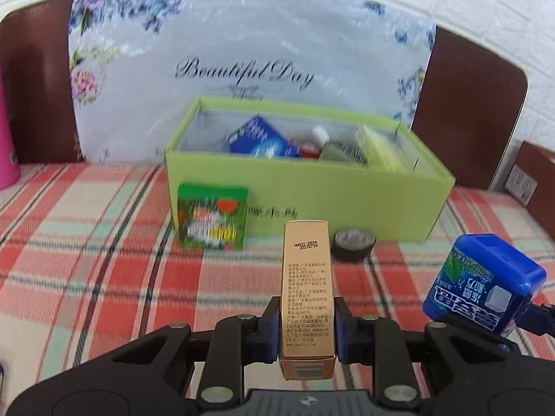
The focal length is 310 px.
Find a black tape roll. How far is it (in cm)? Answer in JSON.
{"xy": [354, 242], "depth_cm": 29.7}
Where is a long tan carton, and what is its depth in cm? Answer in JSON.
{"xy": [306, 280], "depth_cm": 13.4}
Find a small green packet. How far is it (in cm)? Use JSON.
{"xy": [212, 215], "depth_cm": 25.6}
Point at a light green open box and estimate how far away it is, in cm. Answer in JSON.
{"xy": [312, 201], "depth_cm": 28.5}
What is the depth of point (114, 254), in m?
0.25
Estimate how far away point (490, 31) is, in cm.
35.0
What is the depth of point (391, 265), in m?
0.31
